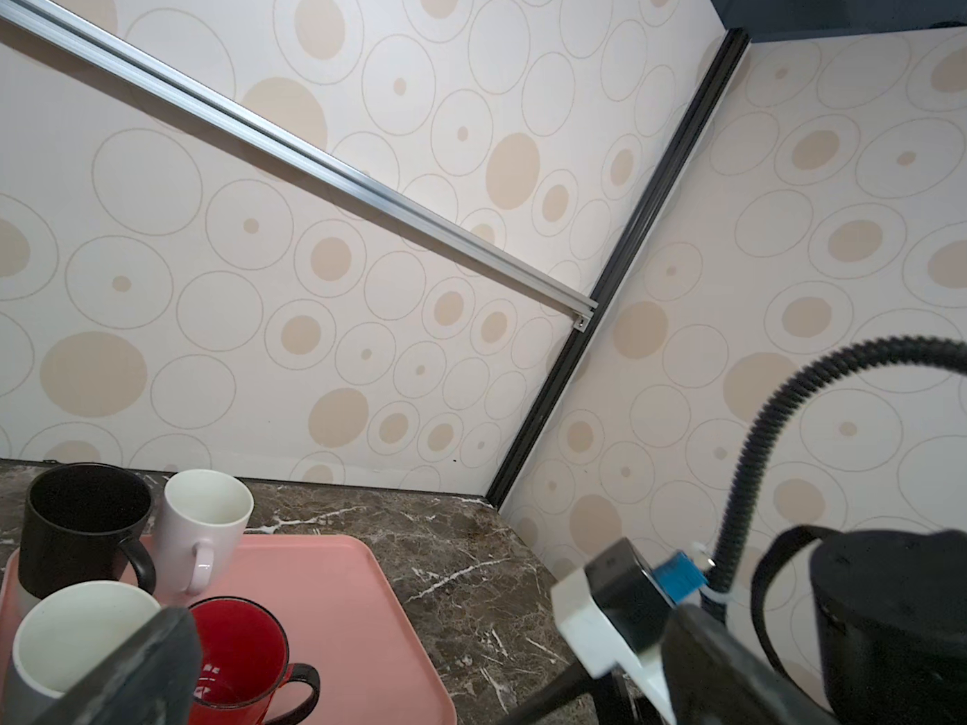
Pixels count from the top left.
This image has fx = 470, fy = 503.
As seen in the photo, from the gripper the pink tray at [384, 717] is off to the left.
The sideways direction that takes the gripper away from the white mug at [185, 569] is right.
